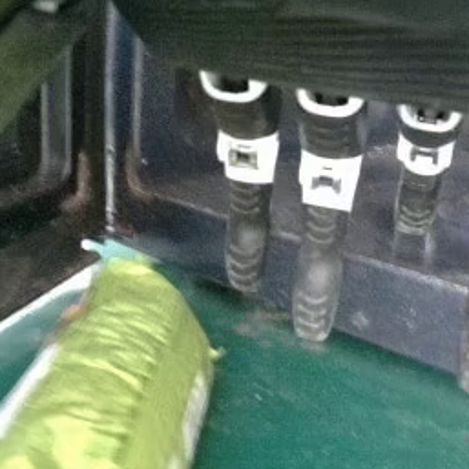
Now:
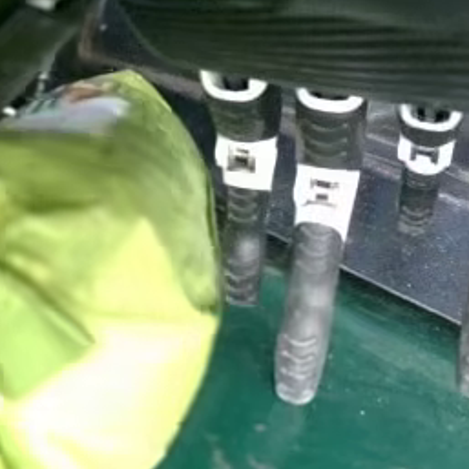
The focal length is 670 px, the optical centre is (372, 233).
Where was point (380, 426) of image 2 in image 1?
out of view
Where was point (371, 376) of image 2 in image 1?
[381, 449]
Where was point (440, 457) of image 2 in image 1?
out of view
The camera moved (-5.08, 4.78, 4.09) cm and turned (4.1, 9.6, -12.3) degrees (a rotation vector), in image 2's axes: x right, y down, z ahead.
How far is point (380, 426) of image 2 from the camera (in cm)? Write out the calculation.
Same point in image 1: out of view, so can't triangulate
Depth ≈ 14.8 cm
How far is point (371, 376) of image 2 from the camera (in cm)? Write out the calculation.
Same point in image 1: (381, 449)
Lens distortion: too large to triangulate
Depth ≈ 17.4 cm
